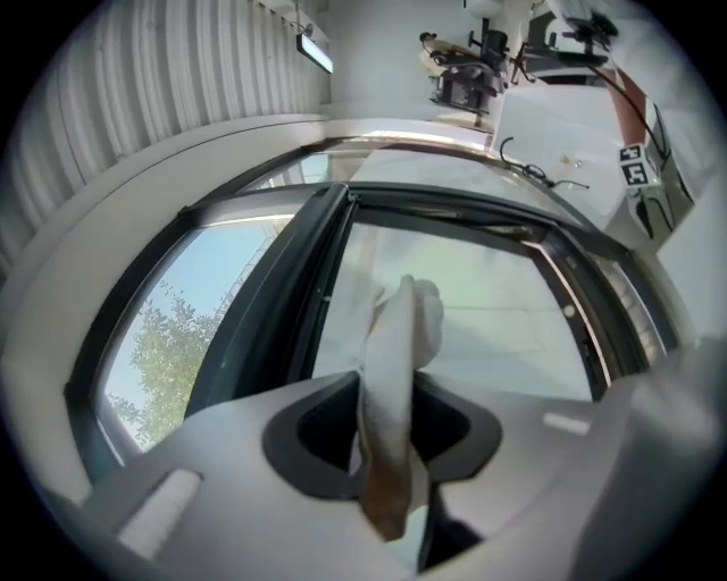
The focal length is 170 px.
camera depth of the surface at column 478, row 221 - 0.475 m.
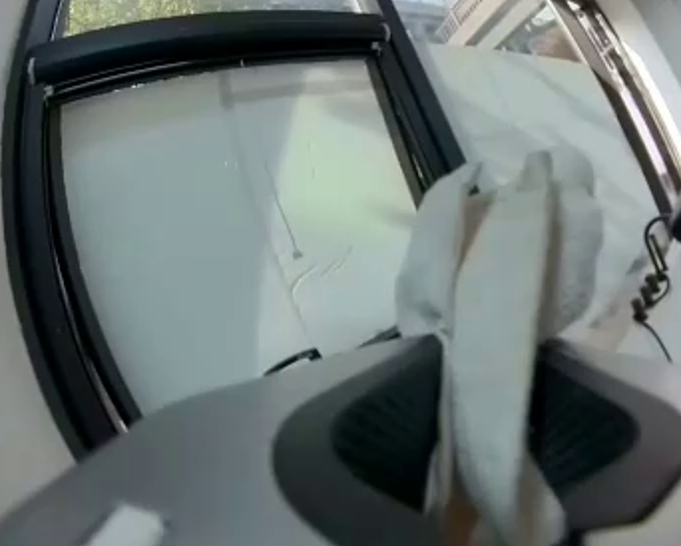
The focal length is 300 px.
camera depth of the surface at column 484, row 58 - 0.845 m.
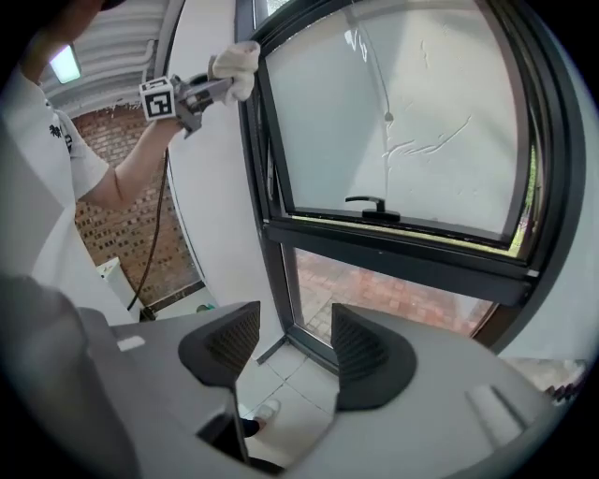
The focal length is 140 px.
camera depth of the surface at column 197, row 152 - 0.385 m.
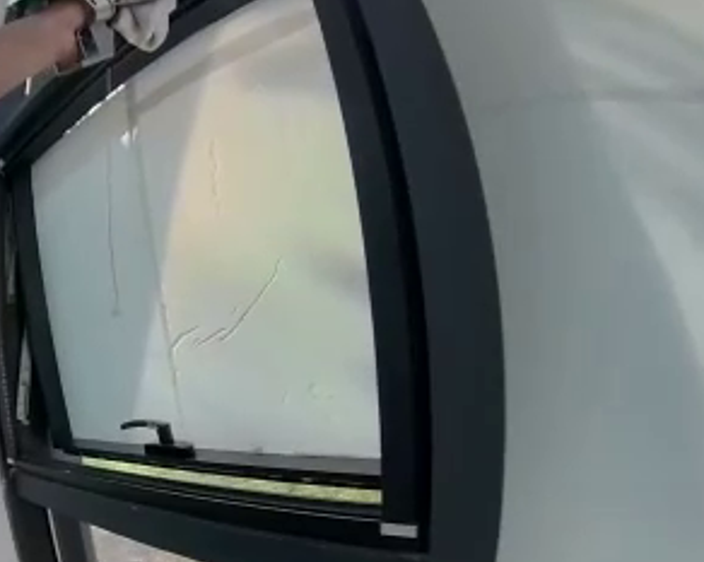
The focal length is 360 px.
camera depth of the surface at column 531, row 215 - 0.364 m.
